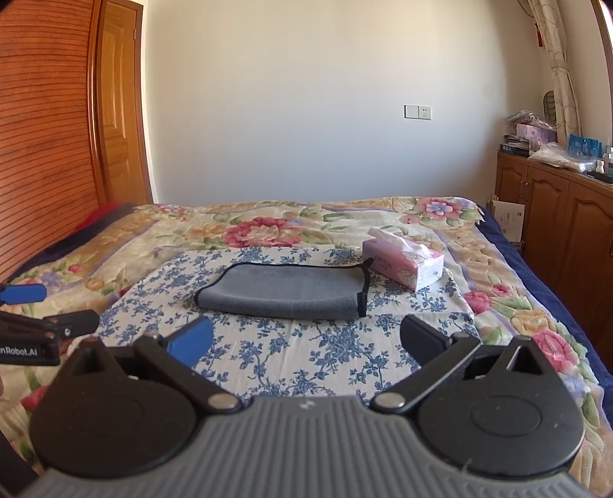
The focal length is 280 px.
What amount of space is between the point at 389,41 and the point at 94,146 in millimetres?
1641

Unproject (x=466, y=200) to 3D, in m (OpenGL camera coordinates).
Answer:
(0.602, 0.191, -0.951)

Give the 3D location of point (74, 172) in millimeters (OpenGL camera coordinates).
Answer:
(-863, 291, -757)

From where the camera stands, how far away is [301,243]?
0.78 meters

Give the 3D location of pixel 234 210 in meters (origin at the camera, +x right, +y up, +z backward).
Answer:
(-0.279, 0.157, -1.054)

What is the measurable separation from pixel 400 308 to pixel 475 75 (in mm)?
1709

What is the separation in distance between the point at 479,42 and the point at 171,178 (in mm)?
2342

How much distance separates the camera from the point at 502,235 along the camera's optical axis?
75.5 cm

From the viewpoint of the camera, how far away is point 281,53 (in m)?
1.43

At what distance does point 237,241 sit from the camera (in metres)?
0.81

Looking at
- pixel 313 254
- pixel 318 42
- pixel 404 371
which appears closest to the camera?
pixel 404 371

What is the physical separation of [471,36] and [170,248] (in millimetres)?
2005

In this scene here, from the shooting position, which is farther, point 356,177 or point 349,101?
point 356,177

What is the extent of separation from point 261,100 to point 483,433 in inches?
72.58

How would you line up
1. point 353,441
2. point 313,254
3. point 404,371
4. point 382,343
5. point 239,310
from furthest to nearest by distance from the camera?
point 313,254 → point 239,310 → point 382,343 → point 404,371 → point 353,441

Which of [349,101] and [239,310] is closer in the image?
[239,310]

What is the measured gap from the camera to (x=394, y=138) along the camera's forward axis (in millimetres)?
1559

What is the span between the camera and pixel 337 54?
1392 millimetres

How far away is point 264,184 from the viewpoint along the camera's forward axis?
1.80 m

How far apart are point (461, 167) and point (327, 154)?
86.4 centimetres

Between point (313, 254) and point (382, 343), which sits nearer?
point (382, 343)

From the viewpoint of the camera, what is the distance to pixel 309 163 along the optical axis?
170.6 centimetres

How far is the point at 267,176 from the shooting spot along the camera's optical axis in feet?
5.83
